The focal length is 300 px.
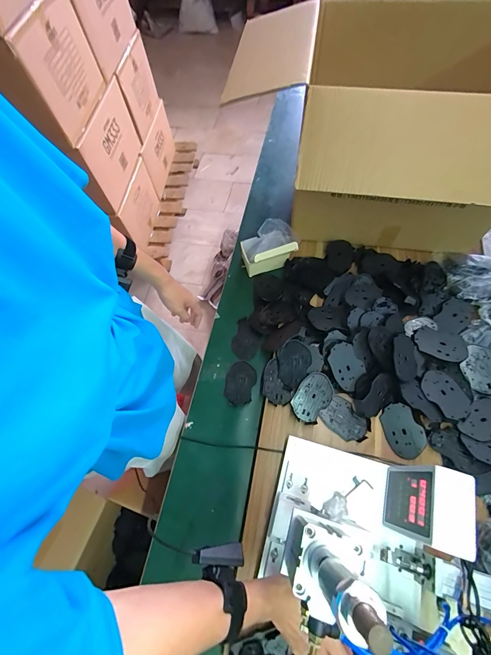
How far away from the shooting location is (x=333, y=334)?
2.361 ft

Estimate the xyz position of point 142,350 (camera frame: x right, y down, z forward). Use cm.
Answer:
(-17.3, 3.8, 50.4)

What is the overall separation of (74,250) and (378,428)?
671mm

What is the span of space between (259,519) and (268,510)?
0.085ft

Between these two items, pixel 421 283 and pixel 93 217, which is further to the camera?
pixel 421 283

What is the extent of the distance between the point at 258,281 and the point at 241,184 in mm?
1457

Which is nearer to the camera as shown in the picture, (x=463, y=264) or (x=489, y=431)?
(x=489, y=431)

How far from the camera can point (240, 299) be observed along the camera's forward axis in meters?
0.864

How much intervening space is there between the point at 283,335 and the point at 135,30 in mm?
1721

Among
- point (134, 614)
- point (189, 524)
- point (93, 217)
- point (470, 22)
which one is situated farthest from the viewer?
point (470, 22)

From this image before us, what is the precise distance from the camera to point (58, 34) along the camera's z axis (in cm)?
102.1

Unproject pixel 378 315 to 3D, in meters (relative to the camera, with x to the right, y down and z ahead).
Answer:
(0.326, -0.029, 0.733)

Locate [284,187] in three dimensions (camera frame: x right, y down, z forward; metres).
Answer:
(0.137, -0.496, 1.064)

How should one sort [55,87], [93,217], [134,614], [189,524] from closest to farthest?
[134,614] < [93,217] < [189,524] < [55,87]

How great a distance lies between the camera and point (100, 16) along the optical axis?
1.231 metres

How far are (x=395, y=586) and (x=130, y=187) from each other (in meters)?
1.711

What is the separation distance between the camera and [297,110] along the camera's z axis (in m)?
1.229

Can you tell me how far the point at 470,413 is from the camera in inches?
25.37

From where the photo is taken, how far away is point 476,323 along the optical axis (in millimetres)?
739

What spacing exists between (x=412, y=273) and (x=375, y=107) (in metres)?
0.415

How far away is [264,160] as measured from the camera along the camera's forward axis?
1113 mm

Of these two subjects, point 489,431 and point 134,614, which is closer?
point 134,614

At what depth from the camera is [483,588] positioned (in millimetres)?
469
